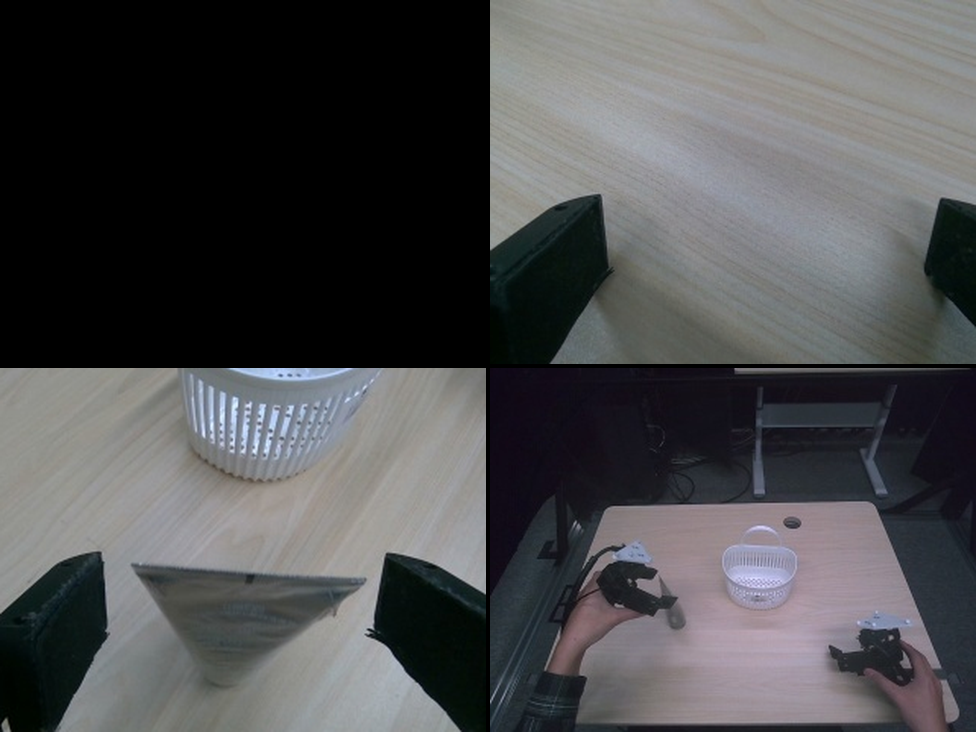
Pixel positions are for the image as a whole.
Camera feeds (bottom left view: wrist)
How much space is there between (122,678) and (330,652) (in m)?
0.131

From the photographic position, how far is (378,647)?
0.775ft

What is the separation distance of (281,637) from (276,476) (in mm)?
170

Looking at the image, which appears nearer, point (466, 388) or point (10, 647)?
point (10, 647)

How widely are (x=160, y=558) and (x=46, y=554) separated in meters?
0.081

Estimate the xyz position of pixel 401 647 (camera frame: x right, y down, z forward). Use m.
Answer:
(0.040, 0.025, 0.094)

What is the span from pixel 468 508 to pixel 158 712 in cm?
27.1

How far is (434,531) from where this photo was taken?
0.912 feet

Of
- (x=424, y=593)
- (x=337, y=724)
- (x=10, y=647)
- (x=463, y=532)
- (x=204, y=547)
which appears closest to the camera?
(x=10, y=647)

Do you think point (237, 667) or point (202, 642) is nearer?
point (202, 642)

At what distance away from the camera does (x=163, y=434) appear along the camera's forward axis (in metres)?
0.294

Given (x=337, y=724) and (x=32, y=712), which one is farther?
(x=337, y=724)

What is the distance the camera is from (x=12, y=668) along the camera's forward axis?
0.062 meters

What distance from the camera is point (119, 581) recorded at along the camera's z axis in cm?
23.6

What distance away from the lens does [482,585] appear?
0.263 metres

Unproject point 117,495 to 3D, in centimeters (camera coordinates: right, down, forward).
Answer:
(-9.7, -4.2, 26.5)

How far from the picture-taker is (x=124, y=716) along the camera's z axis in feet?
0.663

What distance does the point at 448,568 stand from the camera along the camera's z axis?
266mm

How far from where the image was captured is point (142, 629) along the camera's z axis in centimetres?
22.4

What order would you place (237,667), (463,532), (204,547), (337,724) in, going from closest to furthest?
(237,667) → (337,724) → (204,547) → (463,532)

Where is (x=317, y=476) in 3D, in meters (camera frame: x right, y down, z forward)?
(0.058, -0.058, 0.289)

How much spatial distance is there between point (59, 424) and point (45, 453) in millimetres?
32
